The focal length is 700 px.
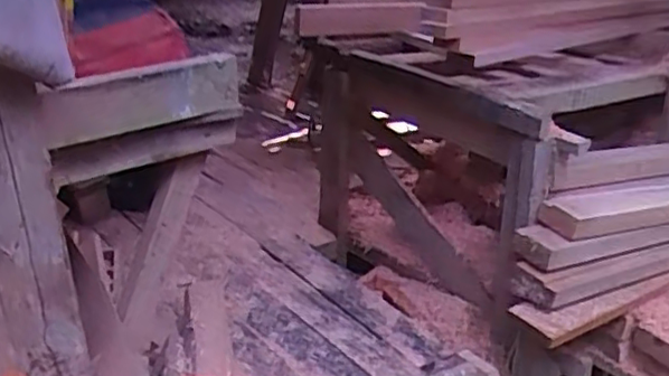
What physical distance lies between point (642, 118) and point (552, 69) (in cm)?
40.5

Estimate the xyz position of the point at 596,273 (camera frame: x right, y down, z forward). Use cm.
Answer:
(59.4, 19.4, 158.1)

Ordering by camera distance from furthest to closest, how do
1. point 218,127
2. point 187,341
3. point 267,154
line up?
point 267,154, point 187,341, point 218,127

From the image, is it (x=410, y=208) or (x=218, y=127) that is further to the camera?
(x=410, y=208)

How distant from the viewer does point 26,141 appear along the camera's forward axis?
85.2cm

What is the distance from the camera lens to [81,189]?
2171mm

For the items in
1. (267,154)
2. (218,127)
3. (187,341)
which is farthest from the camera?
(267,154)

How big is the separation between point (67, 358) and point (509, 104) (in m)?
1.08

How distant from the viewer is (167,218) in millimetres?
1120

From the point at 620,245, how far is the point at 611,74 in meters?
0.57

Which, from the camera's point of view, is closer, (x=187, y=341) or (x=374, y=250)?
(x=187, y=341)

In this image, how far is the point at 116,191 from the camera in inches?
88.95

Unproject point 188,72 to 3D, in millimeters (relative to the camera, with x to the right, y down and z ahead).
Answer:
(-209, -166, 1000)

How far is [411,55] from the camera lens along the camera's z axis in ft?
6.52

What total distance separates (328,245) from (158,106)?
122.0 centimetres

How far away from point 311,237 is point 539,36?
35.35 inches

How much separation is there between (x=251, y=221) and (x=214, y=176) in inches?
14.81

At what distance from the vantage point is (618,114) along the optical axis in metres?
2.02

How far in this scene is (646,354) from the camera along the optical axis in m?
1.62

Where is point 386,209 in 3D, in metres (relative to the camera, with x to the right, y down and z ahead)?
(0.162, 0.068, 2.168)

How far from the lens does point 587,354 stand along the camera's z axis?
1.71 m

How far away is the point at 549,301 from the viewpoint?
1.48m
